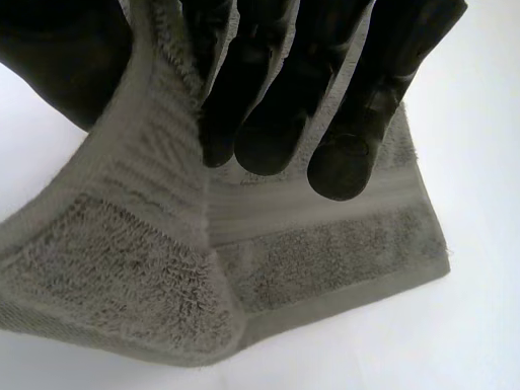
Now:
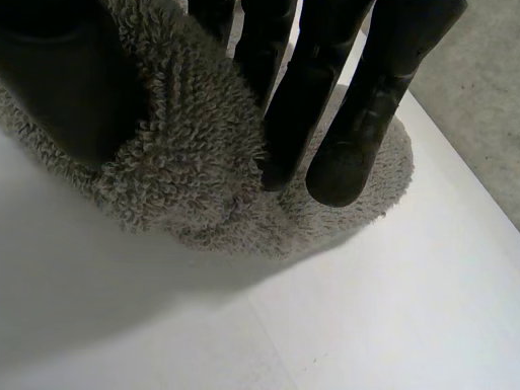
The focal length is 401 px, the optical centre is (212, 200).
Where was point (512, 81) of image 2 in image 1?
out of view
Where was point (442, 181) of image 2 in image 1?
[513, 85]
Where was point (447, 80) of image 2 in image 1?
out of view
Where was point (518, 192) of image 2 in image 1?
out of view
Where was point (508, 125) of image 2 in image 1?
out of view
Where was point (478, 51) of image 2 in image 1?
out of view
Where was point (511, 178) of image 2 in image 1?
out of view
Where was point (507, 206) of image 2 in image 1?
out of view
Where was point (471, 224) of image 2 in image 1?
out of view
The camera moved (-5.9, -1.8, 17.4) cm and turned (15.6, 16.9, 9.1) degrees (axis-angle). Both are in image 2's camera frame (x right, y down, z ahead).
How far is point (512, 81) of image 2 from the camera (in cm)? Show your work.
In image 1: out of view, so can't triangulate
Depth by eye ≈ 51.8 cm
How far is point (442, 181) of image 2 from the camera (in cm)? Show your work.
In image 1: (513, 85)
Lens distortion: small
With the camera's turn undone = (513, 85) rotated by (-15.6, -16.9, -9.1) degrees = (340, 176)
Parallax in x = 340 - 442 = -102 px
Pixels from centre = 340 - 212 = 128 px
Depth = (focal length * move right - pixels from centre * move ahead) / parallax = (401 * (-5.9) - 128 * 17.4) / (-102) = (-2365.9 - 2227.2) / (-102) = -4593.1 / (-102) = 45.0 cm
